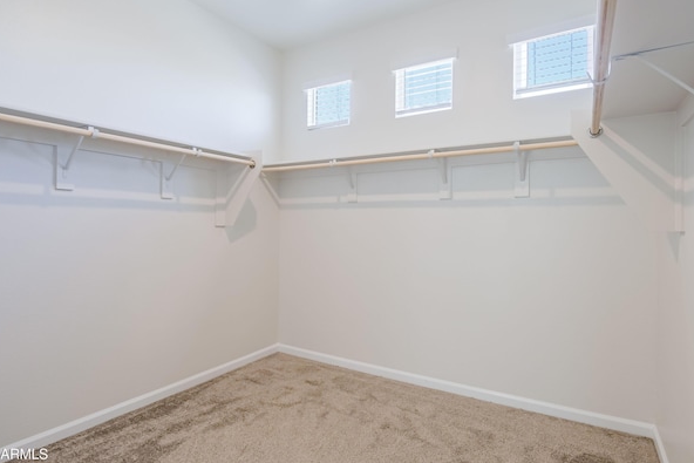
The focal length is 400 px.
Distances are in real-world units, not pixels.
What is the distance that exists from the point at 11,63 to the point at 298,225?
7.28 feet

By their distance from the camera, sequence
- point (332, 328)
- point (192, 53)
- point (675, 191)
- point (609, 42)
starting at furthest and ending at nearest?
point (332, 328) > point (192, 53) > point (675, 191) > point (609, 42)

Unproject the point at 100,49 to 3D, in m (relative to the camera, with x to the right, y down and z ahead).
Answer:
(-1.48, -1.09, 2.37)

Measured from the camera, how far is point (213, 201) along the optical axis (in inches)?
122

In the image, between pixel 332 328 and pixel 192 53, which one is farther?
pixel 332 328

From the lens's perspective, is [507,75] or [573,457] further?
[507,75]

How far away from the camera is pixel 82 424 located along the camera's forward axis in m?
2.29

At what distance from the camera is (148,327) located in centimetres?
266

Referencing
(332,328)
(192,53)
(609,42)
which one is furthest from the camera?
(332,328)

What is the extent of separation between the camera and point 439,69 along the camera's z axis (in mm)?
2999

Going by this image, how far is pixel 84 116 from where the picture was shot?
231 centimetres

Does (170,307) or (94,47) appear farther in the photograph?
(170,307)

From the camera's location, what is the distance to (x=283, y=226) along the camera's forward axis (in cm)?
373

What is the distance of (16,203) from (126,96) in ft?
2.99

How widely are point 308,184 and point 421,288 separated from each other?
134 centimetres

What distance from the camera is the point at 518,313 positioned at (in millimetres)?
2685

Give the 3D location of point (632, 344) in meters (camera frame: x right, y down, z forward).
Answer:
(1.66, 0.65, 2.38)

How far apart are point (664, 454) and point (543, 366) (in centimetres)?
69

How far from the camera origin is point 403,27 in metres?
3.10

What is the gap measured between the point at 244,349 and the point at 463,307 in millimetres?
1835

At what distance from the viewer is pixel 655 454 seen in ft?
7.16

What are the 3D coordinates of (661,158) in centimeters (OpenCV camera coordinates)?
(159, -37, 206)

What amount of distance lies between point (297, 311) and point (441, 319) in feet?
4.41
